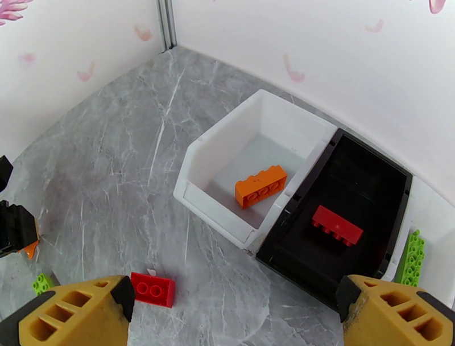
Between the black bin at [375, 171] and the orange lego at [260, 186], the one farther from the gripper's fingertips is the black bin.
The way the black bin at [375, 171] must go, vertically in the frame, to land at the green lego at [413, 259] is down.
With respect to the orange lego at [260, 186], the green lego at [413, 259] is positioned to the right in the frame.
